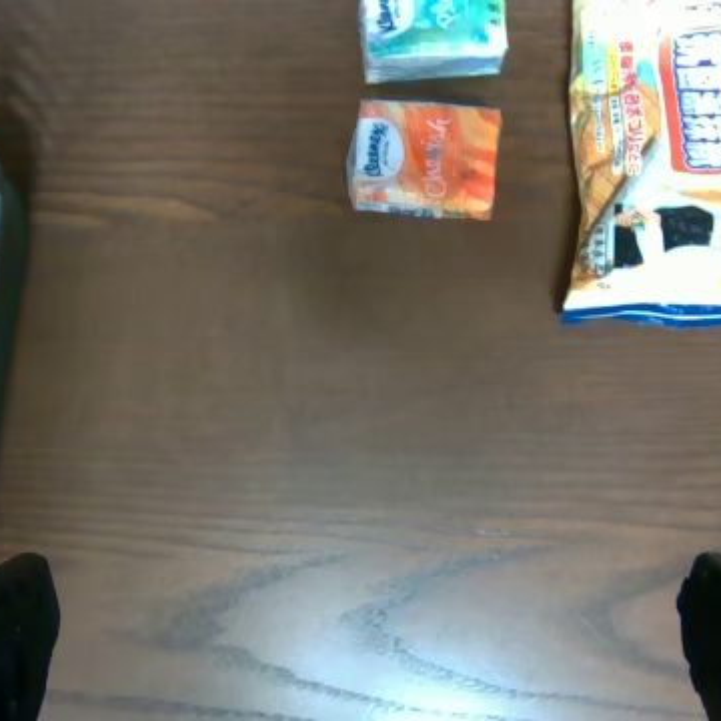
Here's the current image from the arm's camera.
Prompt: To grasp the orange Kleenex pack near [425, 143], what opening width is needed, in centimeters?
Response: Probably around 7.3 centimeters.

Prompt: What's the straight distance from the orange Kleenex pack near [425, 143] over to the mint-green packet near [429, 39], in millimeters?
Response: ~55 millimeters

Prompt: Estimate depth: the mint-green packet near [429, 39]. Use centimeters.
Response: Estimated at 32.9 centimeters.

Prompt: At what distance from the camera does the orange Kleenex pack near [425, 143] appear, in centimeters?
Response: Looks like 32.5 centimeters.

